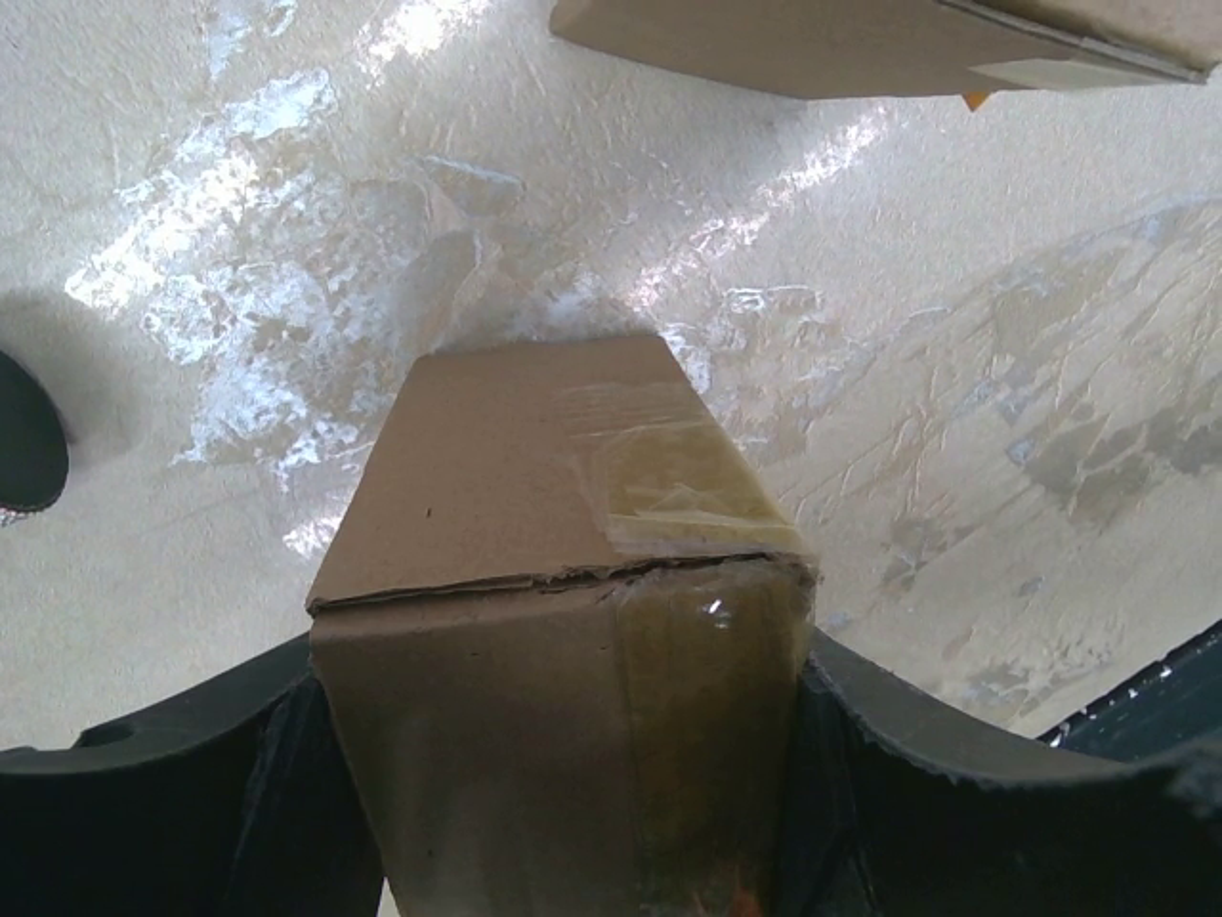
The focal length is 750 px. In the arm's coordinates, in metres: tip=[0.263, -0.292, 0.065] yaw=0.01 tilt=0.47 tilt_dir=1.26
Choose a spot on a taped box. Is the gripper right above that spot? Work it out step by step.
Taped box: pixel (564, 631)
Where the gripper would land: (582, 587)
Gap right in the picture ~ -0.008 m
Gap up in the picture ~ 0.027 m (as if seen from straight overhead; perspective puts the point's pixel below the landing spot)
Picture right, in the arm's axes = (cos(yaw), sin(yaw)) = (cos(0.01), sin(0.01)) = (1.000, 0.010)
Picture up, in the arm's axes = (-sin(yaw), cos(yaw)) = (-0.010, 1.000)
Move = gap right * picture right + gap up * picture up = -0.008 * (1.000, 0.010) + 0.027 * (-0.010, 1.000) = (-0.008, 0.027) m
Target = tip + move = (0.263, -0.292) + (-0.008, 0.027) = (0.255, -0.265) m
Length of the move = sqrt((-0.008)**2 + 0.027**2) = 0.028 m
Lined up (within 0.02 m)? 0.028 >= 0.02, so no
